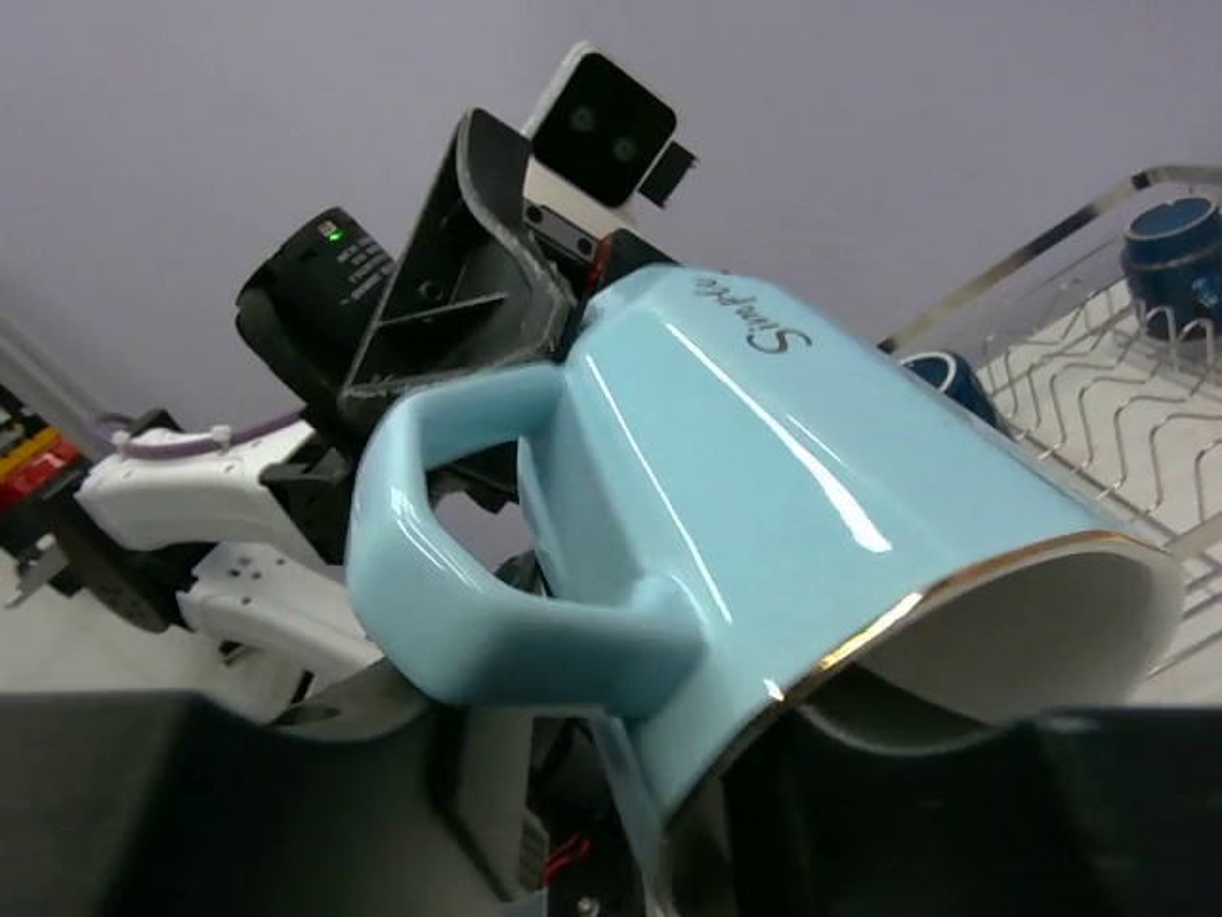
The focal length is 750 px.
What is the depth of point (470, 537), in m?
0.776
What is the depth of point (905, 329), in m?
0.588
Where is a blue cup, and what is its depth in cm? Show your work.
Pixel: (1173, 243)
Edge pixels: (1171, 201), (1171, 337)
Size in pixels = 337 - 201 = 136 px
Actual size ≈ 8.9 cm
Distance from the camera = focal length * actual size / size in pixels = 750 * 8.9 / 136 = 49.1 cm
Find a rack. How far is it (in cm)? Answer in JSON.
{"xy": [1110, 402], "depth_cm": 54.3}
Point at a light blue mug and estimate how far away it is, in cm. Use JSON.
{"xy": [760, 511], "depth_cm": 10.0}
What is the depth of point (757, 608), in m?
0.090
